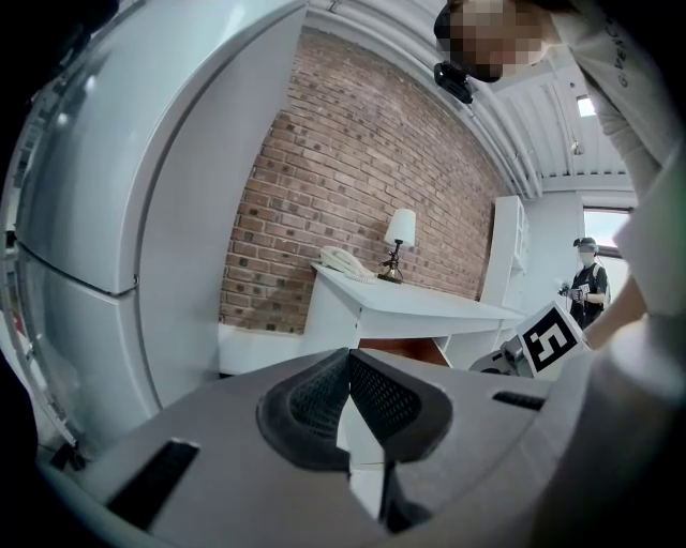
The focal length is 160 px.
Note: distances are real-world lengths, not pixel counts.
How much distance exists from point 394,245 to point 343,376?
0.838 meters

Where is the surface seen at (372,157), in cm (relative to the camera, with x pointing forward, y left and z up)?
(79.6, -15.7, 64.5)

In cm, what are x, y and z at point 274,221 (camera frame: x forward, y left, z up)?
(67.8, 31.5, 22.9)

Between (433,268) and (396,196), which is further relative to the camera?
(433,268)

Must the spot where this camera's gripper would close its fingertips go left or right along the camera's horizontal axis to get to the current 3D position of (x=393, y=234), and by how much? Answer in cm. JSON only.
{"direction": "right", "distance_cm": 23.3}

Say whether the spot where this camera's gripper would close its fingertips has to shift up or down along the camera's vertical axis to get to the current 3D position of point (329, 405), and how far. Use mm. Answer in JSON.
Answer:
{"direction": "down", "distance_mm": 29}

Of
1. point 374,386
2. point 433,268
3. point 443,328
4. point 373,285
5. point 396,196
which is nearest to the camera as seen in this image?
point 374,386

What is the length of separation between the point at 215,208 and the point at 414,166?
3.639 ft

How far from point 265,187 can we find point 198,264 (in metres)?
0.467

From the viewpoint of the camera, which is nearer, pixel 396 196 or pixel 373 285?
pixel 373 285

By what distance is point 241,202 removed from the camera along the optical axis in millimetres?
611

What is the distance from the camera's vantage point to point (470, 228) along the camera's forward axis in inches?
48.22

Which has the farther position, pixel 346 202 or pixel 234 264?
pixel 346 202

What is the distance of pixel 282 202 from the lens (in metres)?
0.677

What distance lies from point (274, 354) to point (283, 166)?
919 millimetres

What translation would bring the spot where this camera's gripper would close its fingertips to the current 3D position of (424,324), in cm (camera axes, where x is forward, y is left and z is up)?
(21.9, -17.1, -6.6)

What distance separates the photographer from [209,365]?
476mm

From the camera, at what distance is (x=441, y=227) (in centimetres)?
107.0

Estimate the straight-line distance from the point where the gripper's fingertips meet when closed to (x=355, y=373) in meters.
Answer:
0.019

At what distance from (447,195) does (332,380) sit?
4.656 ft

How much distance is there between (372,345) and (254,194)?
765 mm

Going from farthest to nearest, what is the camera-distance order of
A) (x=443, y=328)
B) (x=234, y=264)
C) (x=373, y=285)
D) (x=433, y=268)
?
(x=433, y=268) → (x=234, y=264) → (x=373, y=285) → (x=443, y=328)

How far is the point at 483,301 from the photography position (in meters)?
1.322

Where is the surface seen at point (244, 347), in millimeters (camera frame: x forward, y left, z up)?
(668, 483, -368)

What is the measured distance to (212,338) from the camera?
1.718 ft

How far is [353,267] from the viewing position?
577 mm

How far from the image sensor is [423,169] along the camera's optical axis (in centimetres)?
94.0
